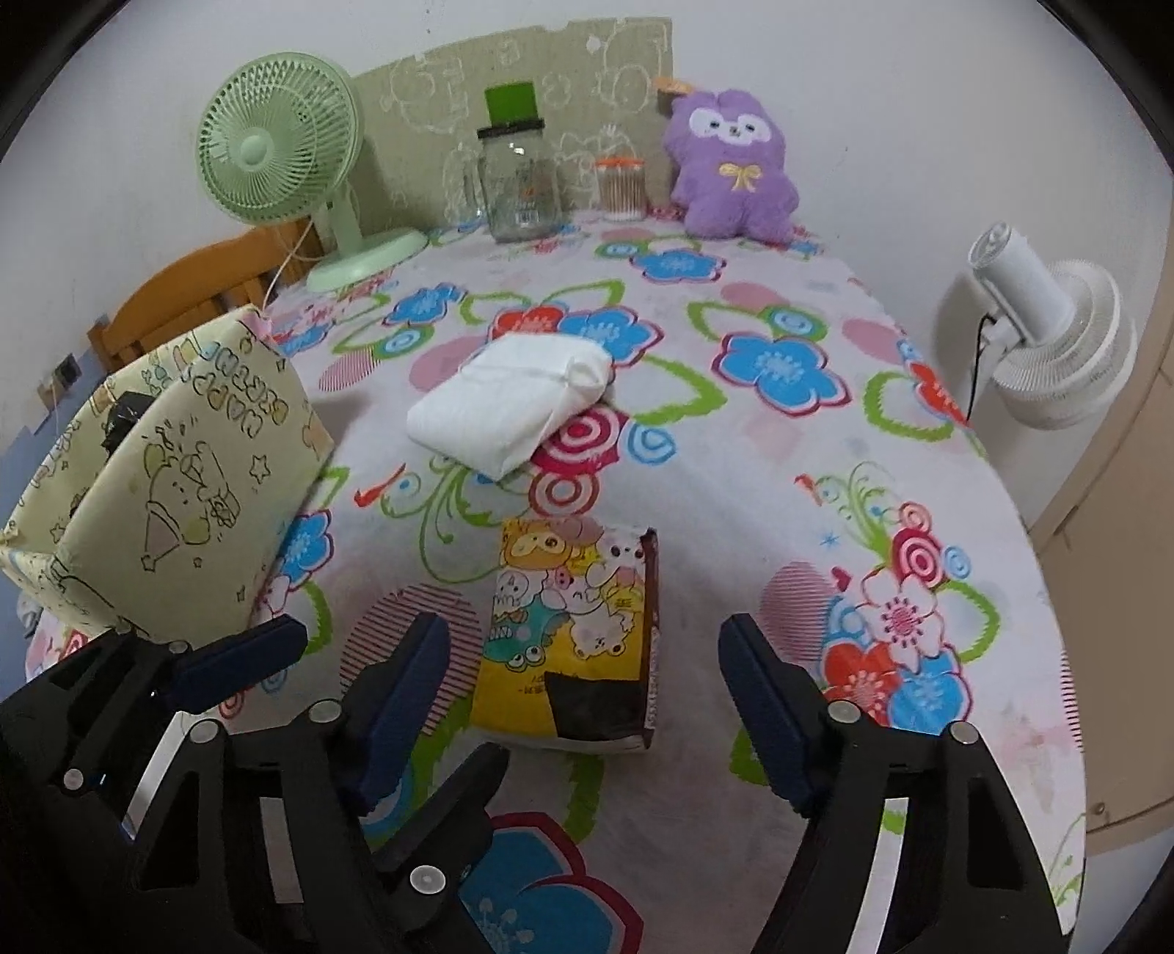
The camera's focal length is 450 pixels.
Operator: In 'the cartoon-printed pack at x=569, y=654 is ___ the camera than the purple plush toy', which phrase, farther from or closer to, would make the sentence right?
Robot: Closer to
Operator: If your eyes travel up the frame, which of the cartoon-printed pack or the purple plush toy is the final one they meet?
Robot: The purple plush toy
